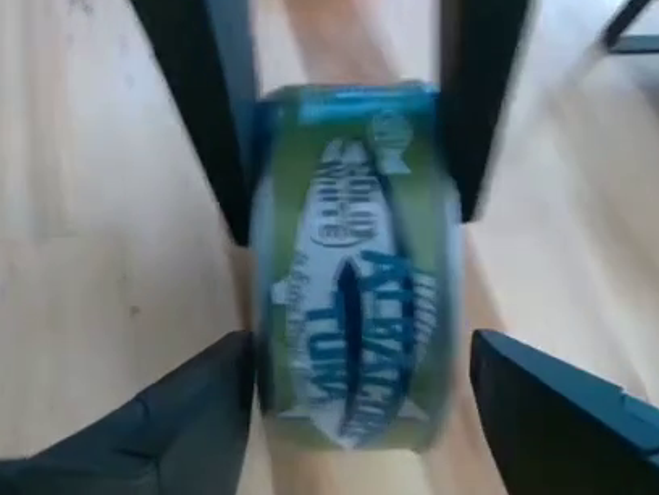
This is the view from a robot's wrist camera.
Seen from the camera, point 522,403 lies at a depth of 8.4 cm.
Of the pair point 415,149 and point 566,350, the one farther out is point 566,350.
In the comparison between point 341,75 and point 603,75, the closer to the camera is point 341,75.
